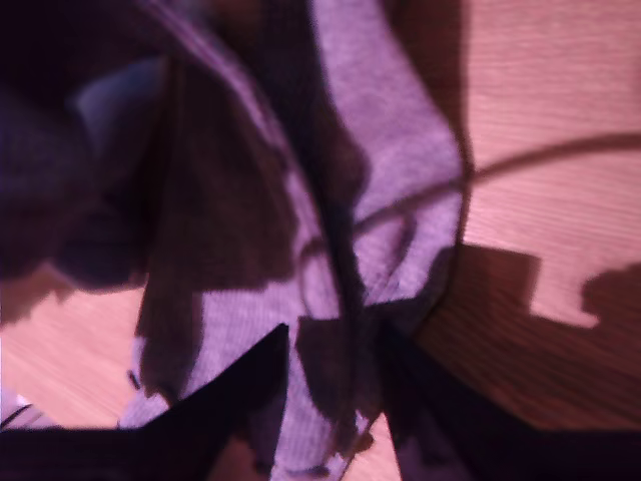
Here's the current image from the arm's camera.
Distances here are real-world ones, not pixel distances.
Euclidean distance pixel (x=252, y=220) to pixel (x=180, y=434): 9.1 cm
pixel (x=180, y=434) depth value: 6.6 cm
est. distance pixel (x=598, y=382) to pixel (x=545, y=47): 8.1 cm
